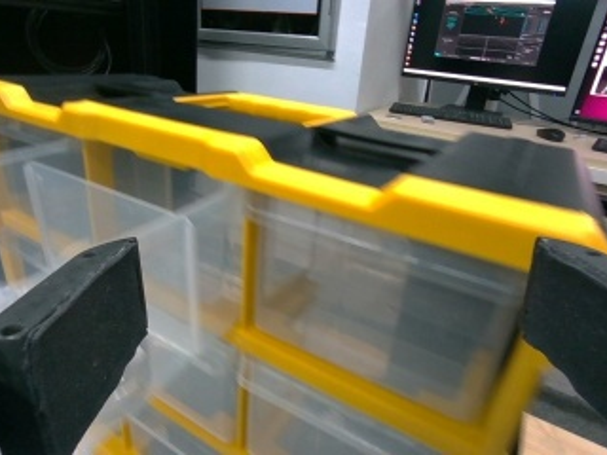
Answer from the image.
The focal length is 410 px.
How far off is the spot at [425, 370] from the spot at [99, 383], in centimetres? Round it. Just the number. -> 13
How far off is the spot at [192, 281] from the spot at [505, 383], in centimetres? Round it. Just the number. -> 13
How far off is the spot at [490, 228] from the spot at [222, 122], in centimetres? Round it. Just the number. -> 14
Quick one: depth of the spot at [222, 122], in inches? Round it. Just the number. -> 8
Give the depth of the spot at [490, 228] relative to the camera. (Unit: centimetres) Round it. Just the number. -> 13
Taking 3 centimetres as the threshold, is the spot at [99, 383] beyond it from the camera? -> yes
